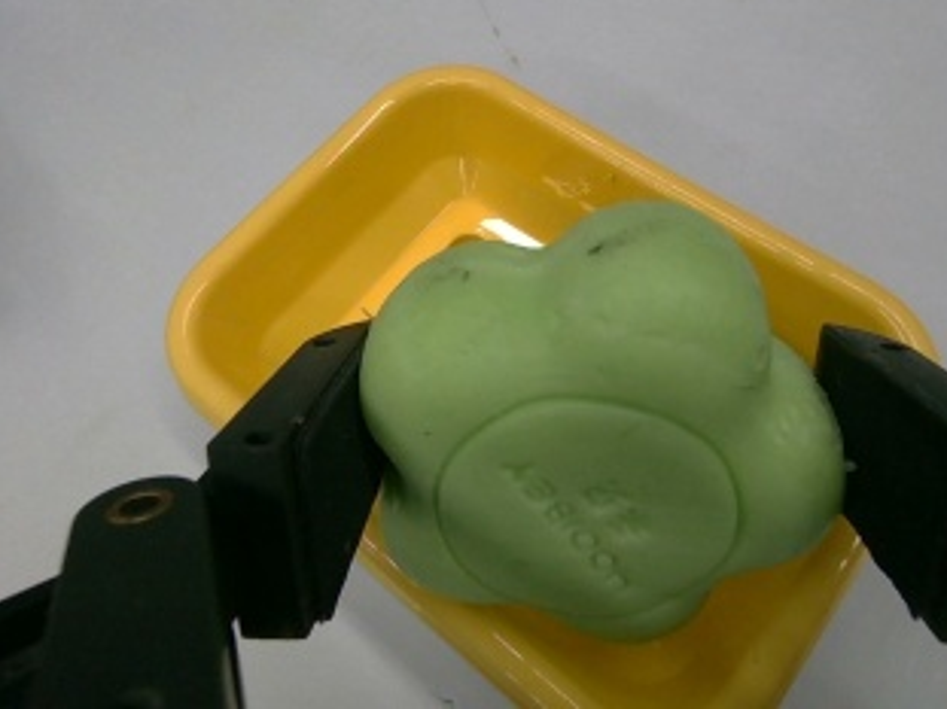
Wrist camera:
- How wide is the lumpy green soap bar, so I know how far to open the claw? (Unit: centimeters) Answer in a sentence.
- My estimate is 5.7 cm.
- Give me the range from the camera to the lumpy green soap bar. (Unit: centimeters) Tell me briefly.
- 7.1 cm.
